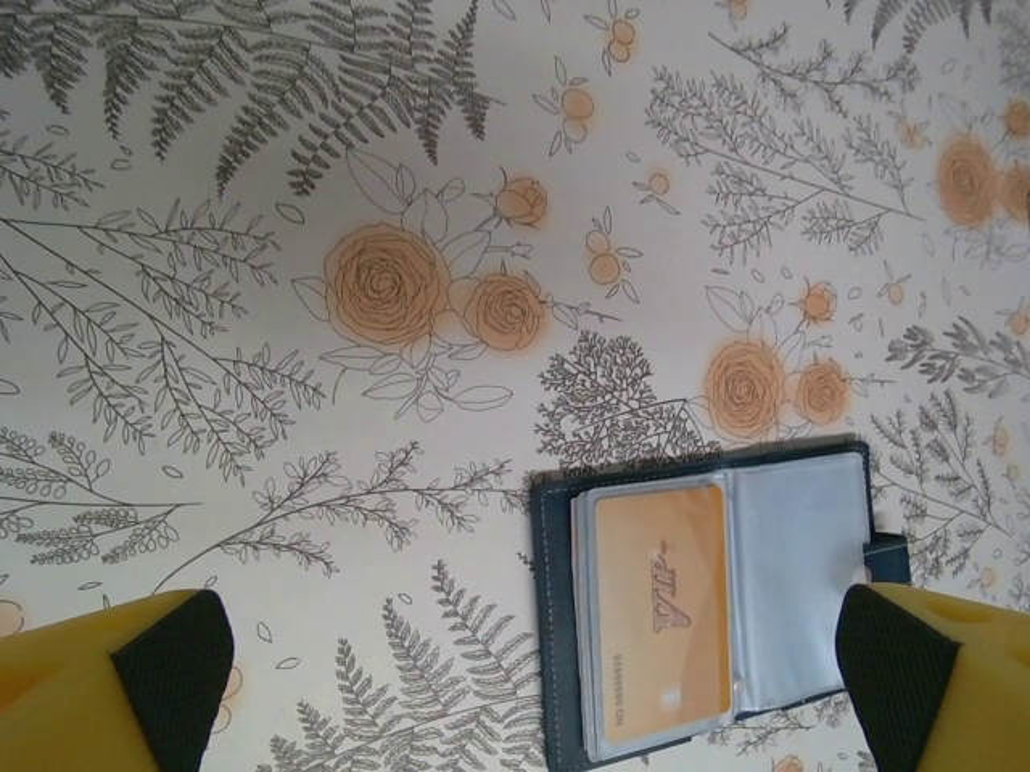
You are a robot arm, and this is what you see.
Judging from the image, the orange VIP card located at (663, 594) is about 86 mm long.
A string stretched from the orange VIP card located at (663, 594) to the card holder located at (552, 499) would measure 55 mm.
